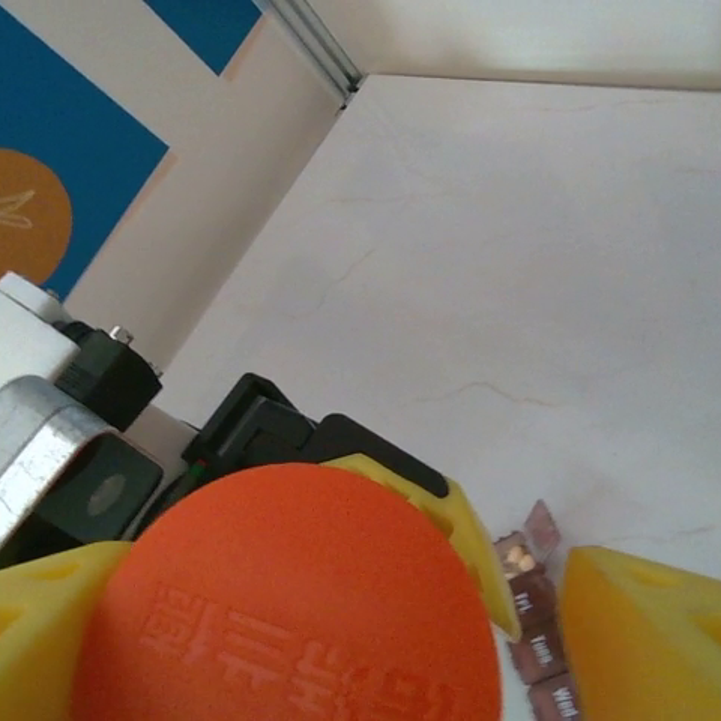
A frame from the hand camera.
Which way is the round orange lid from the fingertips, left or right, and how far?
Answer:
0.007 m to the left.
